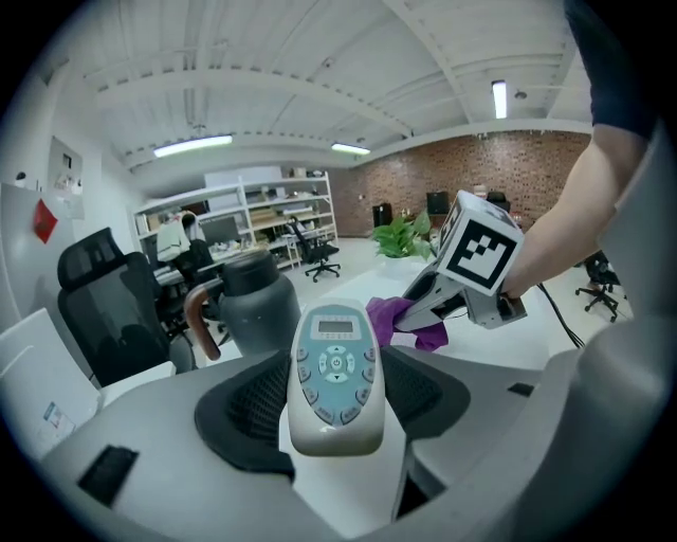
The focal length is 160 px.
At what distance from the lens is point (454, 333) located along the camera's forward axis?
27.4 cm

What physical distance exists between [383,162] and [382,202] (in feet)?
3.845

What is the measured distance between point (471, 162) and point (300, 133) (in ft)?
12.587

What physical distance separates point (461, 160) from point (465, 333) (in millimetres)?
4333

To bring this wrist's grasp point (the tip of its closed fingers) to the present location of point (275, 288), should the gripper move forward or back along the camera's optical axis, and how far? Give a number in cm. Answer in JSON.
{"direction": "forward", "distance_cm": 12.8}

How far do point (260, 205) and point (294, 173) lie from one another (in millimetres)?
1034

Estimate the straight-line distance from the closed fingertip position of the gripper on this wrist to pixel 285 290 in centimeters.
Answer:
17.0

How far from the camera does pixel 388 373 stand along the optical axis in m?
0.079

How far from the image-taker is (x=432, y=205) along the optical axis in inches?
126.47

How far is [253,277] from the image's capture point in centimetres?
21.6

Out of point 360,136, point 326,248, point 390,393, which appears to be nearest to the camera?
point 390,393

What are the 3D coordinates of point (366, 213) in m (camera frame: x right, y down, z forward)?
(0.967, -1.763, 4.881)

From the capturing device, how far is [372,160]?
4158mm

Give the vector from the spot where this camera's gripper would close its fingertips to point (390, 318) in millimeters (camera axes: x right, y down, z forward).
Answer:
(65, 13, 93)

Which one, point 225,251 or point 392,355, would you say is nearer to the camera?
point 392,355

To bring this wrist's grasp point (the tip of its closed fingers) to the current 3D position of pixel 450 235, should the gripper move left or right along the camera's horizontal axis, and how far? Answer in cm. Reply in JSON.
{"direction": "right", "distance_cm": 9.5}

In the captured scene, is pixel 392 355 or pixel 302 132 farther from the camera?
pixel 302 132

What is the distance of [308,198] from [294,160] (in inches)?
46.71

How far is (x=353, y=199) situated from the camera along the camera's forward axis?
5017 mm

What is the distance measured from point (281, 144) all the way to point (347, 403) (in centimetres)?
420.0

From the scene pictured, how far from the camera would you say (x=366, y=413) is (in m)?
0.062

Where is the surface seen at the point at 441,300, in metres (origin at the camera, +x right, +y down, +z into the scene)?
(0.110, 0.033, 0.148)

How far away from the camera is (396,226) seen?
531 millimetres

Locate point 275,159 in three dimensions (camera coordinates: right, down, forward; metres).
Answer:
(-1.397, -2.528, 3.142)

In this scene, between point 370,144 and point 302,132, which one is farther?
point 370,144

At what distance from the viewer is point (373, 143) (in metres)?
3.797

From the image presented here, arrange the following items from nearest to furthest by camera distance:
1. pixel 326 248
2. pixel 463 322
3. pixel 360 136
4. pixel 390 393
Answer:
pixel 390 393 → pixel 463 322 → pixel 326 248 → pixel 360 136
